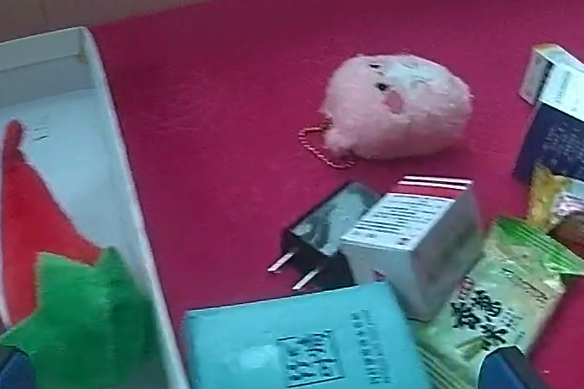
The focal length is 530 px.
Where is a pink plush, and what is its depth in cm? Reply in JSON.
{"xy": [393, 117], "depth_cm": 23.8}
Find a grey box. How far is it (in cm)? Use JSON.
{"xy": [415, 248], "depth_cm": 17.4}
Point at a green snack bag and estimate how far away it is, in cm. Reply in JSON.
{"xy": [499, 309], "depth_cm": 18.8}
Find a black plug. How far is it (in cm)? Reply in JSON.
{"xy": [319, 246], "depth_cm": 20.1}
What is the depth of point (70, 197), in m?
0.24
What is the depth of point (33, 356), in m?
0.15
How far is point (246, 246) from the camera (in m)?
0.23
